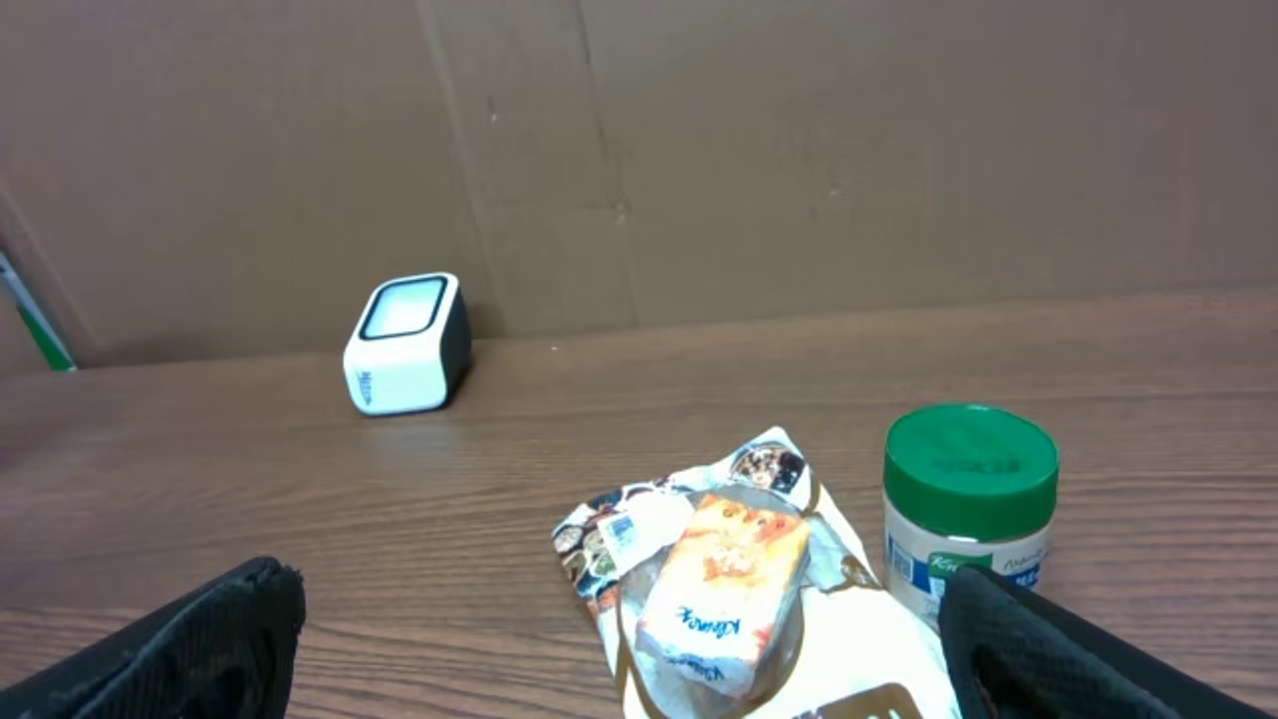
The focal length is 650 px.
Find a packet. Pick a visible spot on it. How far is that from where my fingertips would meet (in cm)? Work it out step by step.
Where the fingertips would meet: at (631, 594), depth ≈ 9.5 cm
Packet: at (769, 636), depth ≈ 23.9 cm
Forward = object depth − fingertip depth = 23.9 − 9.5 = 14.4 cm
Right of the fingertips ≈ 5.1 cm
Down from the fingertips ≈ 6.9 cm
Total distance = √(forward² + right² + down²) = √(14.4² + 5.1² + 6.9²) = 16.8 cm
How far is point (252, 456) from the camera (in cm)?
54.7
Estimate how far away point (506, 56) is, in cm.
56.3
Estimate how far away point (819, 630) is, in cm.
25.8
